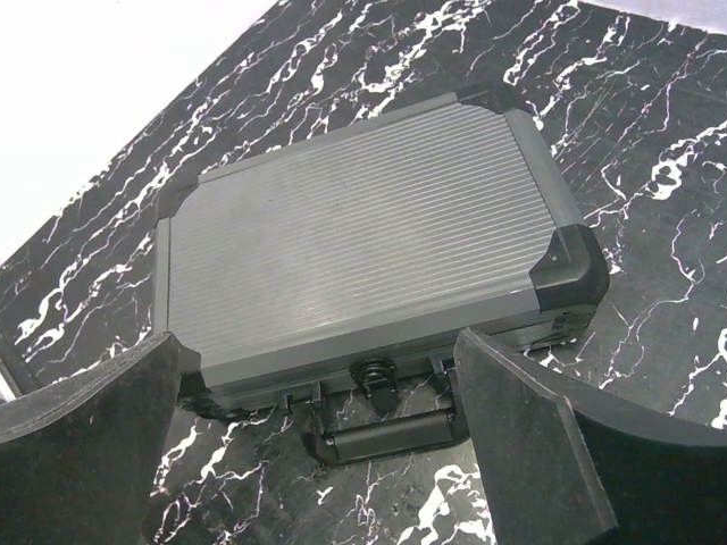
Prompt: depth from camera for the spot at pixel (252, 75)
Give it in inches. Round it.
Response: 25

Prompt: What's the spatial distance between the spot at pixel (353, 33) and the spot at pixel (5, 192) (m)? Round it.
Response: 0.49

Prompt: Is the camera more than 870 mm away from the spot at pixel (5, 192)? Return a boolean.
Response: False

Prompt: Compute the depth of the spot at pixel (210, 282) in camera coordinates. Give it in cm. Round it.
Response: 38

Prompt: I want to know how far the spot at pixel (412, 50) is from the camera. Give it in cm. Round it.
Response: 60

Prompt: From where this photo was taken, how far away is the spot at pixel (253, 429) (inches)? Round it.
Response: 17

